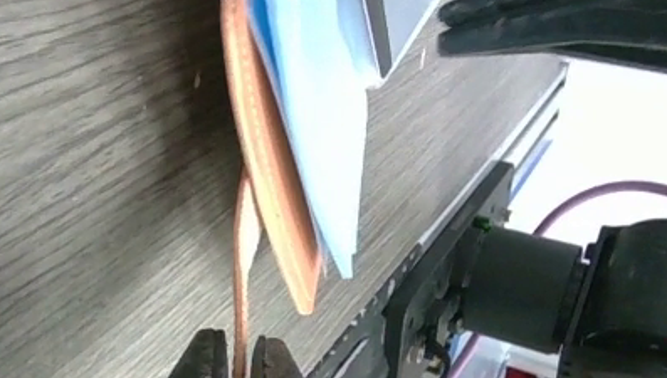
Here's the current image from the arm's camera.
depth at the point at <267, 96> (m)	0.149
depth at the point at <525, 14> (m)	0.178
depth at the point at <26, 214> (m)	0.123
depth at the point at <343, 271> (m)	0.191
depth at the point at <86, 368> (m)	0.146
